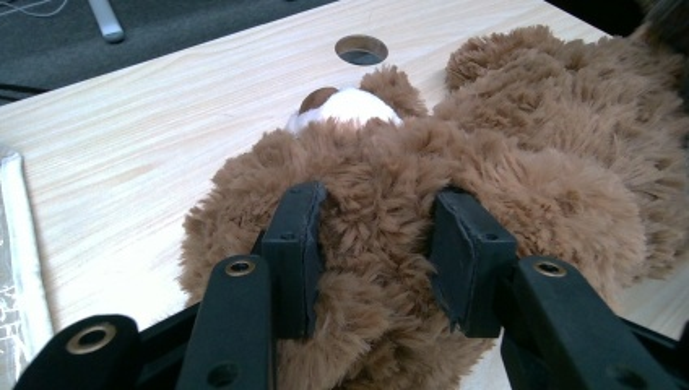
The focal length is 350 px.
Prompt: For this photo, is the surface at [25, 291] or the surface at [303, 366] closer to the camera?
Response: The surface at [303, 366].

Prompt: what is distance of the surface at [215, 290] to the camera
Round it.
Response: Approx. 7 centimetres.

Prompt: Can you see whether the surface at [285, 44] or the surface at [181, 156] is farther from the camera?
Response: The surface at [285, 44].

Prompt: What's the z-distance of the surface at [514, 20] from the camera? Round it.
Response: Approx. 38 centimetres.

